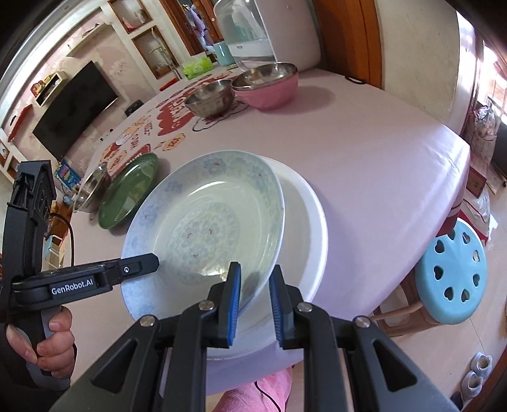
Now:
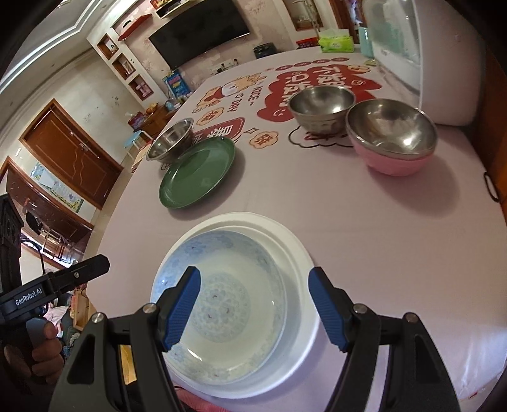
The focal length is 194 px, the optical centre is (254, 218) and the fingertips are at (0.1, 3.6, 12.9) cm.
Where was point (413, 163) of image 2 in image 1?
[289, 81]
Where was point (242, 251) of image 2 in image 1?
[193, 181]
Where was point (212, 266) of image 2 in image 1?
[174, 218]
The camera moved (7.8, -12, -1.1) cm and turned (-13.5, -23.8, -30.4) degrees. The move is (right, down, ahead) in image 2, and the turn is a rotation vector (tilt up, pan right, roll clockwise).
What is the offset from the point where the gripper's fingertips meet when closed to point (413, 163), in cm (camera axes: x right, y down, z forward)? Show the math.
Match in image 1: (289, 81)
Lens distortion: too large to triangulate
Estimated depth ≈ 14.2 cm
Right of the camera ≈ 16.2 cm
Down from the camera ≈ -5.6 cm
Offset = (right, down, depth) - fingertips = (16.2, -5.6, 14.2) - (0.1, 3.6, 12.9) = (16.1, -9.2, 1.3) cm
Would closing now pinch that exact spot? no
